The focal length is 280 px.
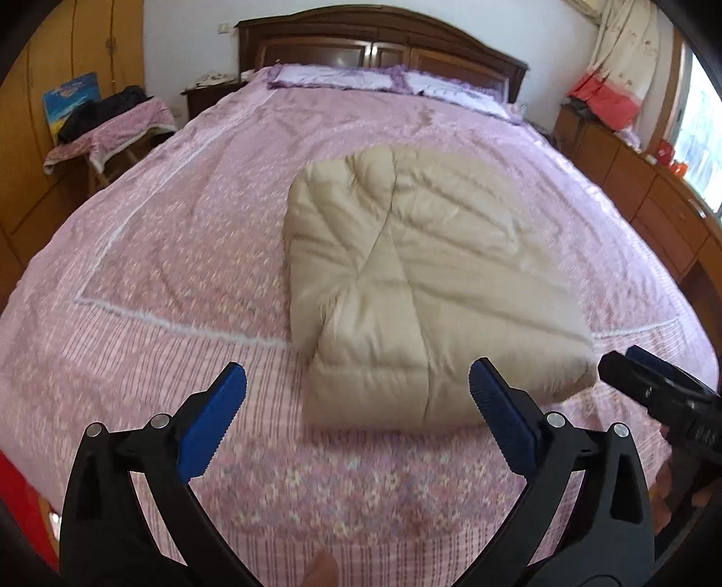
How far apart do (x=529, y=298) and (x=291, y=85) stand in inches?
57.12

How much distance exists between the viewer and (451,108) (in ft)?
3.494

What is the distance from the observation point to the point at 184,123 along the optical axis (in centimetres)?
140.5

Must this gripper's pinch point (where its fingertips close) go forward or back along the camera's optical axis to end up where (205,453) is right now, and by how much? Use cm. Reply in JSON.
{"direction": "back", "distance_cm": 6.5}

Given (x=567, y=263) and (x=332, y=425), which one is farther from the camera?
(x=567, y=263)

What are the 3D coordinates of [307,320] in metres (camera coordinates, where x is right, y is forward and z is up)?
(-0.028, 0.152, -0.018)

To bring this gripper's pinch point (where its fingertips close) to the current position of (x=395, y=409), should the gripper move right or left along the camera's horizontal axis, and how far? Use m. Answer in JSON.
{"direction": "right", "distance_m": 0.021}

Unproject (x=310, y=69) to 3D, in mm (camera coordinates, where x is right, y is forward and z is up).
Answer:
(-277, 1237, 1305)

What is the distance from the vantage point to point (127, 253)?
26.8cm

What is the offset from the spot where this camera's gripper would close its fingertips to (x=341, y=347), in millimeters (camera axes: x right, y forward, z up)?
(-7, 5, 5)

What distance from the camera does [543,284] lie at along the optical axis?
0.561 ft

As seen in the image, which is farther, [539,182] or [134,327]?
[539,182]

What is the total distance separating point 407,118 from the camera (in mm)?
770

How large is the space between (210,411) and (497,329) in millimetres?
147

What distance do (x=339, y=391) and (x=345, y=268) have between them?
75 millimetres

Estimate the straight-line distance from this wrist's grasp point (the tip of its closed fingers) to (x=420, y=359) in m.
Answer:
0.034

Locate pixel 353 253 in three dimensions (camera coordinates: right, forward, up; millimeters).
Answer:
(-3, 176, 22)

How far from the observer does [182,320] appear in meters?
0.218

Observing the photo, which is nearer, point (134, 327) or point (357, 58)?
point (134, 327)

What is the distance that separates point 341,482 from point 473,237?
0.191 meters

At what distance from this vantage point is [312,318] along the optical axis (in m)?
0.150

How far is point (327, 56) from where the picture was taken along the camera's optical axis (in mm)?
1305

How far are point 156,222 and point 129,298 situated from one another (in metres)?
0.143

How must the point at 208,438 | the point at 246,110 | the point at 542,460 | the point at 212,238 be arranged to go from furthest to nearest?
the point at 246,110
the point at 212,238
the point at 208,438
the point at 542,460

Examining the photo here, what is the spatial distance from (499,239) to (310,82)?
56.14 inches

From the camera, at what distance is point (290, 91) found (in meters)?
1.015

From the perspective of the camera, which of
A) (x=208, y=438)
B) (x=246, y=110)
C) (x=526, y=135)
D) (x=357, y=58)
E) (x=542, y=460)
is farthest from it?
(x=357, y=58)
